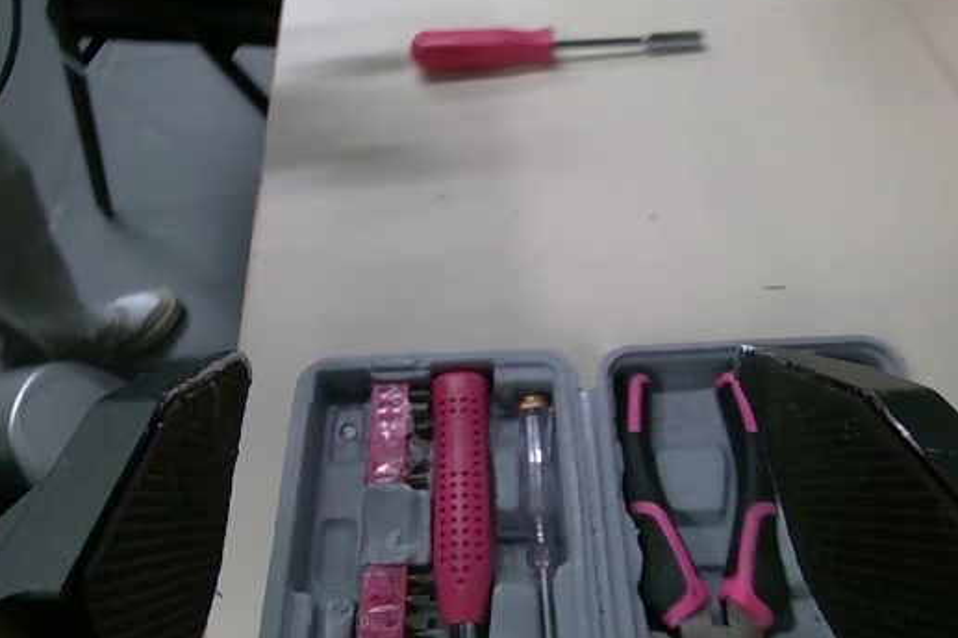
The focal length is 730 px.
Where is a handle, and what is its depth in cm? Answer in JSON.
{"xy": [675, 592], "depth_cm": 25.2}
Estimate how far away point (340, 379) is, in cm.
32.1
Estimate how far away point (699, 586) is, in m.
0.250
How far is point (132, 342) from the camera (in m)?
1.188
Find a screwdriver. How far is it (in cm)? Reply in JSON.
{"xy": [440, 49], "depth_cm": 43.6}
